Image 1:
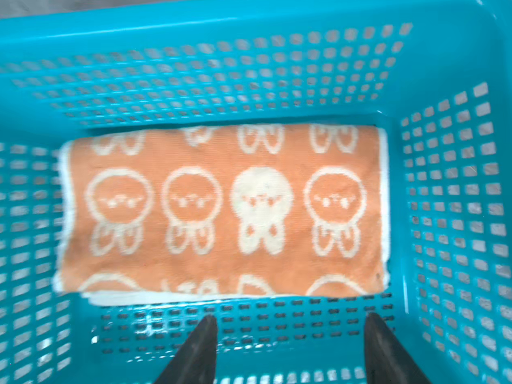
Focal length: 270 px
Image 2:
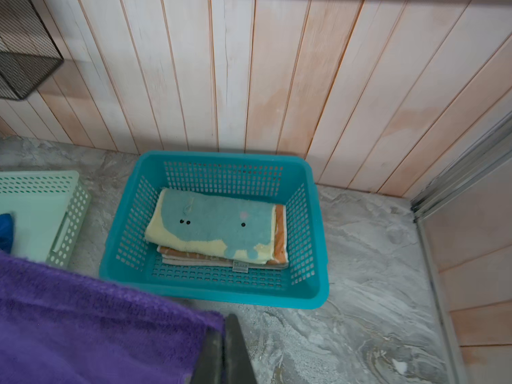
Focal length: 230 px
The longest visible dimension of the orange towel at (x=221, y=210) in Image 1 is 25.1 cm.
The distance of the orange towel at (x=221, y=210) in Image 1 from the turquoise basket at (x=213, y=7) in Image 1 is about 13.6 cm.
